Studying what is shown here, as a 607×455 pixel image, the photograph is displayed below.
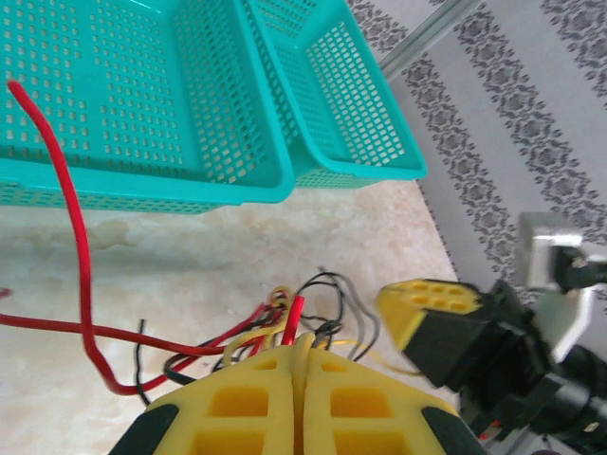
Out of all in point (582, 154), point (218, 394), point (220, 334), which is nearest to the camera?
point (218, 394)

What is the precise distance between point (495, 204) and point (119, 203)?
0.664 meters

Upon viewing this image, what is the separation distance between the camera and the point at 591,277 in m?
0.196

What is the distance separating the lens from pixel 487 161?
71.8 cm

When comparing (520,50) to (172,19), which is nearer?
(172,19)

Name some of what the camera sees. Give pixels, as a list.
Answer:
- red wire (290,320)

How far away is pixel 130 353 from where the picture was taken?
28.6cm

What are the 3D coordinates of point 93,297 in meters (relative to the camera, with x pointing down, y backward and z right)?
(0.051, -0.286, -0.157)

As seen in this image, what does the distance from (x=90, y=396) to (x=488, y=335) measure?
267 mm

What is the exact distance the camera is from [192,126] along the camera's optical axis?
1.344 ft

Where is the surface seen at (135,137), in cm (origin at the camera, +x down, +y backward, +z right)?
(-9.1, -36.6, -16.0)

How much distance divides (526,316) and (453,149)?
23.77 inches

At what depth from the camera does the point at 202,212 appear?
38.4 cm

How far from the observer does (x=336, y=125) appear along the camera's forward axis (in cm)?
61.0

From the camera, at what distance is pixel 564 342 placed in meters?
0.208

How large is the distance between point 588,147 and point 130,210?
69.2cm

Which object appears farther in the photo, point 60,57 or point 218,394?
point 60,57

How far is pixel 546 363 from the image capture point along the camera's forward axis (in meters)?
0.200
